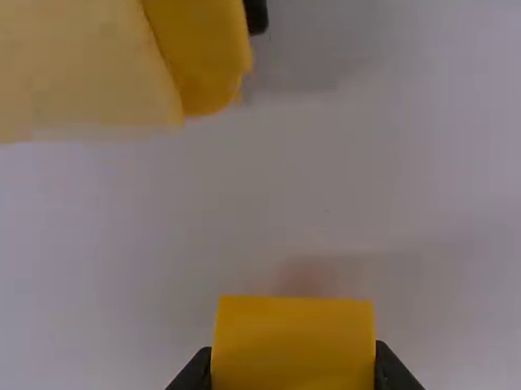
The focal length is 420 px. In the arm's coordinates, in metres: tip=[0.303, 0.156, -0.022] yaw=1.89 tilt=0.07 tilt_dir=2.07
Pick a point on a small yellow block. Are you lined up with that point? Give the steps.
Small yellow block: at (293, 342)
Spot straight below the gripper: (290, 367)
Gap right in the image ≈ 0.000 m
Gap up in the image ≈ 0.015 m
Image right, in the arm's axes = (cos(yaw), sin(yaw)) = (cos(1.89), sin(1.89)) = (-0.314, 0.949)
Image up, in the arm's axes = (-sin(yaw), cos(yaw)) = (-0.949, -0.314)
Move = gap right × image right + gap up × image up = 0.000 × (-0.314, 0.949) + 0.015 × (-0.949, -0.314) = (-0.014, -0.005) m
New position = tip + move = (0.303, 0.156) + (-0.014, -0.005) = (0.289, 0.151) m
Length of the move = √((-0.014)² + (-0.005)²) = 0.015 m
Lined up (within 0.02 m)? 0.015 < 0.02, so yes
